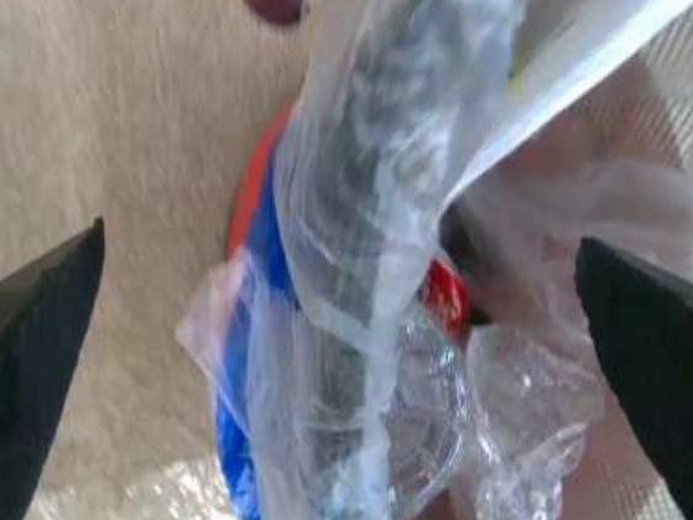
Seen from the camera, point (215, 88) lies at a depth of 354 mm.
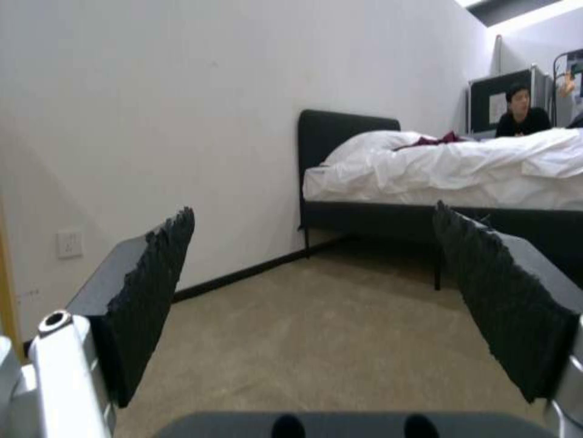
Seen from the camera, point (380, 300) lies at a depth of 1454 mm.
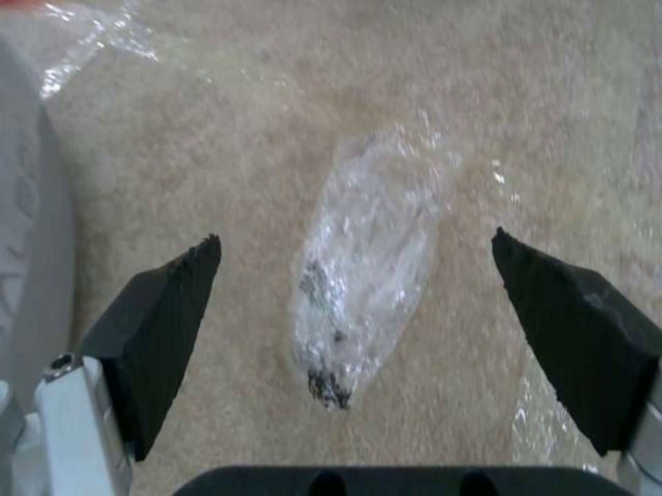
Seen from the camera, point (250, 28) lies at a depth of 386 mm.
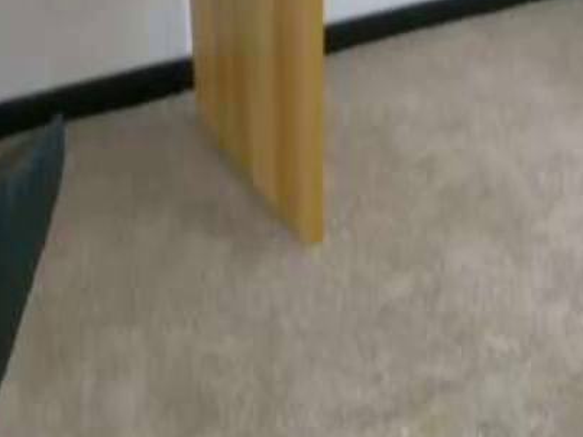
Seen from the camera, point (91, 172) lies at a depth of 1069 mm.
